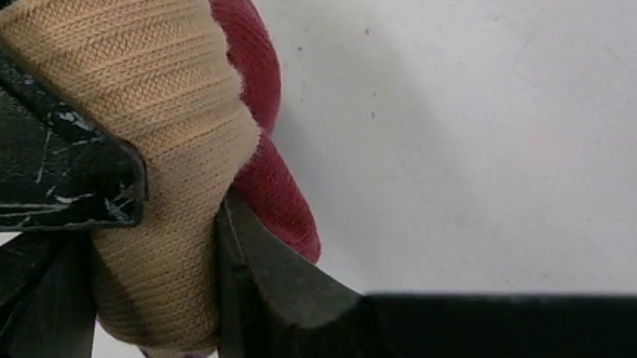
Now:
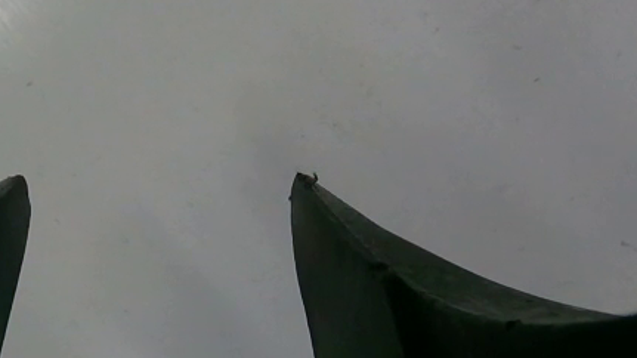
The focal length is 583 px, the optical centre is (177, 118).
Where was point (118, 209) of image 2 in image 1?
hidden
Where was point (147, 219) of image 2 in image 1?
hidden
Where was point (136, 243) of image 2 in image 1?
hidden
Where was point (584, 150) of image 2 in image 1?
out of view
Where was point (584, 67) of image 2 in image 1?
out of view
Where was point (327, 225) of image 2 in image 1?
on the gripper
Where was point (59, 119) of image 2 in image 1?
hidden
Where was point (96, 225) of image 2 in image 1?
hidden
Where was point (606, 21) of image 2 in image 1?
out of view
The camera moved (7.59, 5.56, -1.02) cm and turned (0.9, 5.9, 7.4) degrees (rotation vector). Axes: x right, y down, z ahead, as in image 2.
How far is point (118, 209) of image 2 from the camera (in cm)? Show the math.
Same point in image 1: hidden, so can't triangulate
Depth by eye ≈ 32.0 cm
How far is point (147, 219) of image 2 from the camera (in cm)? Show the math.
Same point in image 1: hidden, so can't triangulate
Depth by eye ≈ 32.0 cm
